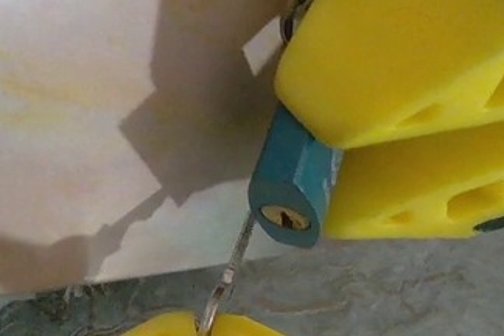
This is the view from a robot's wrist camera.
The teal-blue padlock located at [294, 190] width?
Approximately 0.012 metres
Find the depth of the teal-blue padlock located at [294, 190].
Approximately 0.088 metres
